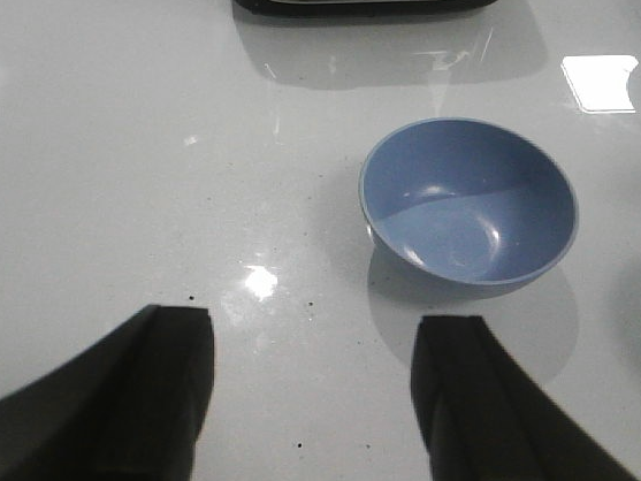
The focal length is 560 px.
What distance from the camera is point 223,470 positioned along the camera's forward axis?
1.021 feet

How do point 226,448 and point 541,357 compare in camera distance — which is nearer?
point 226,448

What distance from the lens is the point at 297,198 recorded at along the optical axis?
420 millimetres

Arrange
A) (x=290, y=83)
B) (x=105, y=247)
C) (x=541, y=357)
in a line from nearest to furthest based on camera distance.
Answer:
(x=541, y=357) < (x=105, y=247) < (x=290, y=83)

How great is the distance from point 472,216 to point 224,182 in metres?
0.18

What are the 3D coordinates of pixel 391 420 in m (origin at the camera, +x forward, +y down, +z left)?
(0.327, 0.102, -0.041)

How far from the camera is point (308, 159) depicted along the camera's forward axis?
1.455ft

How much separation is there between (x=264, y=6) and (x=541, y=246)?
339mm

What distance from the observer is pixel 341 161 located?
1.452 ft

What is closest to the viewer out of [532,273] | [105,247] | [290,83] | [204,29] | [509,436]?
[509,436]

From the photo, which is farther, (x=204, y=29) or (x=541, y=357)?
(x=204, y=29)

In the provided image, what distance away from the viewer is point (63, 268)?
38.2 centimetres

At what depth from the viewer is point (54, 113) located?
0.47m

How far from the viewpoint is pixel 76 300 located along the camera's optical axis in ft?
1.21

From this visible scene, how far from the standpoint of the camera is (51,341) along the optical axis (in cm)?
35.2

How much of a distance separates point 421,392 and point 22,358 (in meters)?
0.31

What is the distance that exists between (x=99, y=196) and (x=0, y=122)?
12.4 cm

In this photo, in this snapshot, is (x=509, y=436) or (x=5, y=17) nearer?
(x=509, y=436)

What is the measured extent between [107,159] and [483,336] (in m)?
0.40

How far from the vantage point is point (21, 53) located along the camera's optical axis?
1.684 ft

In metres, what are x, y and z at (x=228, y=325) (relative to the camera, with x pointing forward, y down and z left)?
(0.360, 0.053, 0.058)

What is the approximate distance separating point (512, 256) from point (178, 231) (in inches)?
9.04

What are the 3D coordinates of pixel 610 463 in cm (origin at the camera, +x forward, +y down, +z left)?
(7.6, 2.9, -3.8)
